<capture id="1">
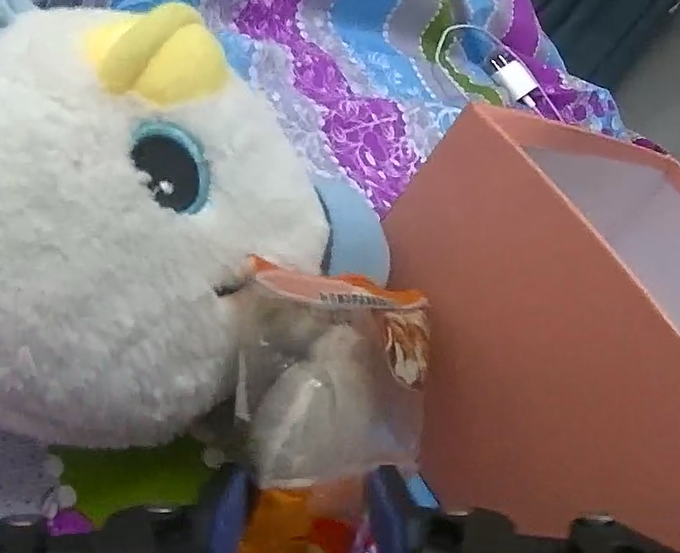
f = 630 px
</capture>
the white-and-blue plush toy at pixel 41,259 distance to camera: 12.1 cm.
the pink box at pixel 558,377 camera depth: 20.0 cm.
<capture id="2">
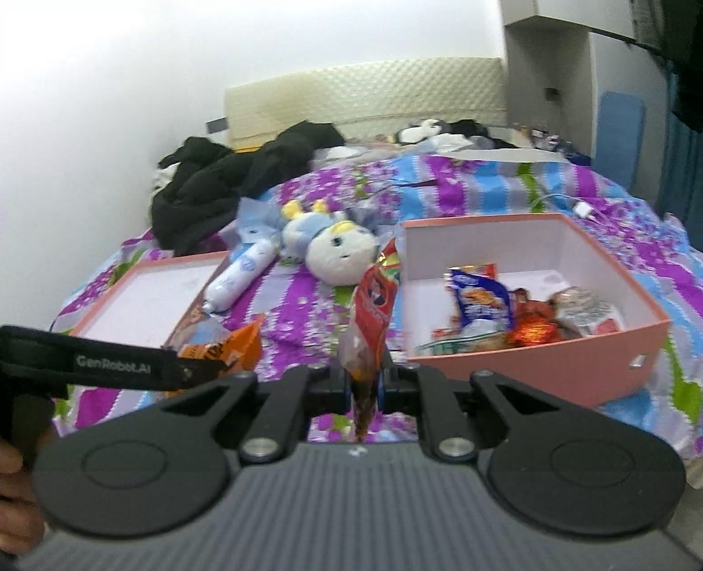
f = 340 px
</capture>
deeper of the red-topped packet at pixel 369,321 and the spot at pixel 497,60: The spot at pixel 497,60.
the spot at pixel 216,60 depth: 179.4 cm.
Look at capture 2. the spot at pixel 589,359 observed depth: 26.8 cm.
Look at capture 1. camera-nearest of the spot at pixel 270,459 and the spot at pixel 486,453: The spot at pixel 270,459.
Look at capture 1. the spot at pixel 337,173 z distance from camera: 36.7 cm.
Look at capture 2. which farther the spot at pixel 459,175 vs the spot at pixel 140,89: The spot at pixel 140,89.
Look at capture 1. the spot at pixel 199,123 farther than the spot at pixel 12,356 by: 2.1 cm.
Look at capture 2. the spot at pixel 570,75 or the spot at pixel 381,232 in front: The spot at pixel 381,232.
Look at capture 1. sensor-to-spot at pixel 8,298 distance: 12.0 cm.
